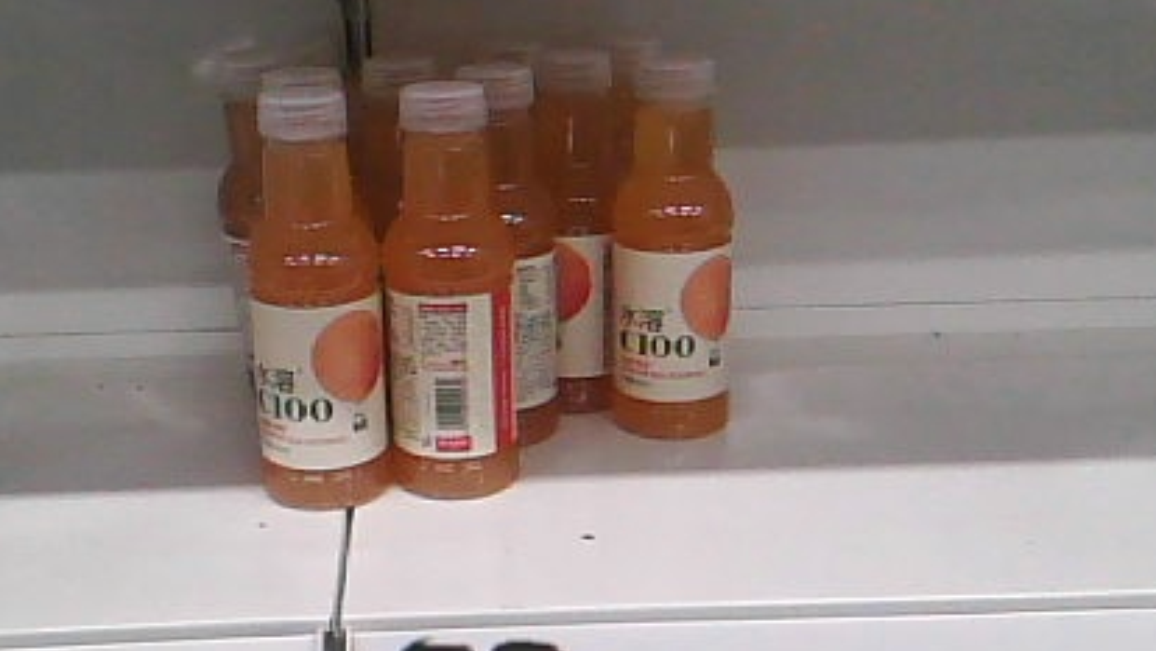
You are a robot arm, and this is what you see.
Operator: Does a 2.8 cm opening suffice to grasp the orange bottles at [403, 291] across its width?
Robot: no
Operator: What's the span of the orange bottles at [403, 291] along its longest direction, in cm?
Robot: 19.9
